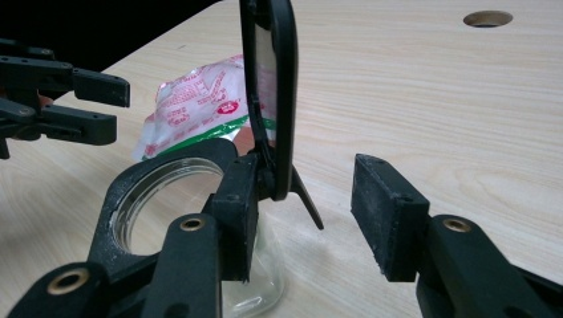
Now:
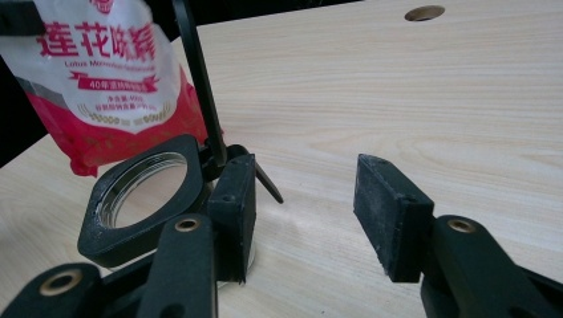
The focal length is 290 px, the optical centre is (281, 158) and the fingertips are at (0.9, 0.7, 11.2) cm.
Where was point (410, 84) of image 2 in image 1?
[471, 101]
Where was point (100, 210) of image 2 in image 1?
[114, 221]
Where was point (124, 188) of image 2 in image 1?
[141, 195]
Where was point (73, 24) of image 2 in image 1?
out of view
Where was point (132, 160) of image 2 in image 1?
[156, 162]
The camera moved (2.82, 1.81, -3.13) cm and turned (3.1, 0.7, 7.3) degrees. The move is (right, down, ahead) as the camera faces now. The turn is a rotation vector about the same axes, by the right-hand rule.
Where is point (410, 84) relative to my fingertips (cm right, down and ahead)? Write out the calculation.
Match in image 1: (471, 101)
Lens distortion: small
With the camera's turn undone = (471, 101) rotated by (-3.1, -0.7, -7.3) degrees = (456, 95)
Shift in x = 456 - 410 = 46 px
Pixels from centre = 456 - 281 = 175 px
Depth = (focal length × move right - pixels from centre × move ahead) / shift = (290 × 2.82 - 175 × (-3.13)) / 46 = (817.8 - (-547.75)) / 46 = 1365.55 / 46 = 29.7 cm
Right of the camera ≈ 13.5 cm
Down from the camera ≈ -7.7 cm
From the fingertips = (right, down, depth) - fingertips = (13.5, -7.7, 29.7) - (0.9, 0.7, 11.2) = (12.6, -8.4, 18.5) cm
Between the fingers? no
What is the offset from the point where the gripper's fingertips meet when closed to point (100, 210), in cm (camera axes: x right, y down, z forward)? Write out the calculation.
Match in image 1: (114, 221)
Lens distortion: small
With the camera's turn undone = (114, 221) rotated by (-3.1, -0.7, -7.3) degrees = (117, 260)
Shift in y = 260 - 210 = 50 px
Pixels from centre = 260 - 158 = 102 px
Depth = (focal length × move down - pixels from centre × move ahead) / shift = (290 × 1.81 - 102 × (-3.13)) / 50 = (524.9 - (-319.26)) / 50 = 844.16 / 50 = 16.9 cm
Right of the camera ≈ -10.7 cm
Down from the camera ≈ 3.0 cm
From the fingertips = (right, down, depth) - fingertips = (-10.7, 3.0, 16.9) - (0.9, 0.7, 11.2) = (-11.6, 2.3, 5.7) cm
Between the fingers? no
